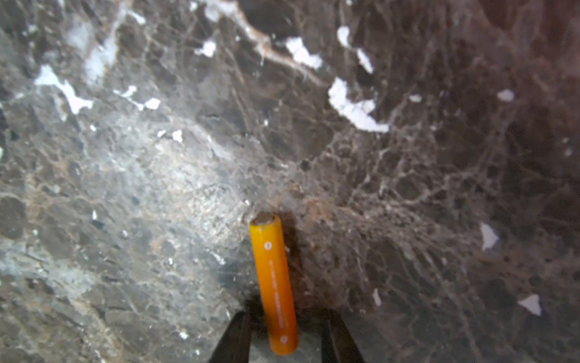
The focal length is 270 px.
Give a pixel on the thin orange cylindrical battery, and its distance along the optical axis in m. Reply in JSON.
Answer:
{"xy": [273, 280], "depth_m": 0.086}

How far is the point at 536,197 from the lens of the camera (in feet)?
0.278

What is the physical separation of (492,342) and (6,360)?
0.190 metres

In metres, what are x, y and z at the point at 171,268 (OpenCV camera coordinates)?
(-0.043, 0.029, 0.096)

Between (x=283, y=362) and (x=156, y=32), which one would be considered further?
(x=283, y=362)

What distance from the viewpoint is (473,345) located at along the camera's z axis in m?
0.097

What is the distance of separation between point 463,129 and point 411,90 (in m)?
0.019

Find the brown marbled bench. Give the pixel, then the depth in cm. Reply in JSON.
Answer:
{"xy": [112, 133], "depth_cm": 8.6}

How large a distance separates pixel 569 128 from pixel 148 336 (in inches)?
6.12

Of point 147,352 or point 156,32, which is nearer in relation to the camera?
point 156,32

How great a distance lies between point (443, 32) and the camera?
0.076 meters

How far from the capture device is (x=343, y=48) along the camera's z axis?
7.8 cm

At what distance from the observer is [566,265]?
0.292ft

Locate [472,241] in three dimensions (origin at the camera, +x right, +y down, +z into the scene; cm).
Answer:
(5.9, 1.8, 8.9)

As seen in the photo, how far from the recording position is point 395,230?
0.089 m

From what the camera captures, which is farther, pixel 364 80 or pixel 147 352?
pixel 147 352

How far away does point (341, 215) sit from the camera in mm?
89

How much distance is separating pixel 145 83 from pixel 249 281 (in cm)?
7.1

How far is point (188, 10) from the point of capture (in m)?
0.077
